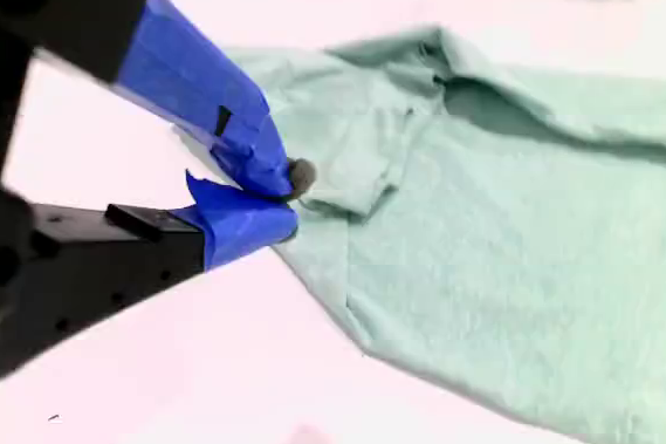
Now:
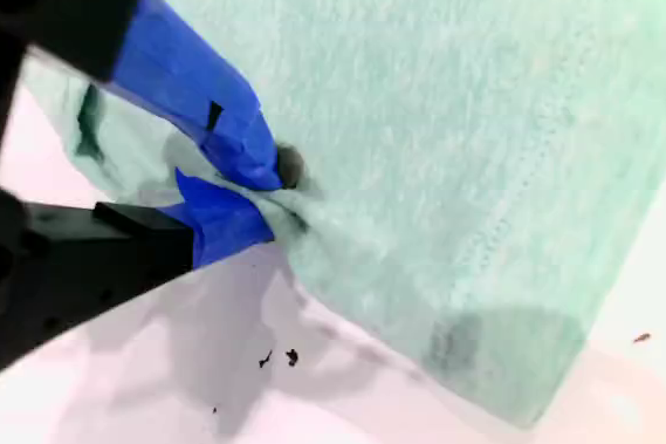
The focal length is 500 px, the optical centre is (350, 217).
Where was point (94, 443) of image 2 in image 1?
out of view
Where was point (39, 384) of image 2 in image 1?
[198, 434]
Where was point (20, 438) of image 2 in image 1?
out of view
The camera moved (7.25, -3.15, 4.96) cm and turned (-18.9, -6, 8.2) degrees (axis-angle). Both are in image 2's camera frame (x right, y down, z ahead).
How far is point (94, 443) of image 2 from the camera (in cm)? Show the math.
In image 1: out of view, so can't triangulate
Depth ≈ 15.0 cm
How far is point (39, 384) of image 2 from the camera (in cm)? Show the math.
In image 1: (198, 434)
Lens distortion: too large to triangulate
Depth ≈ 16.4 cm
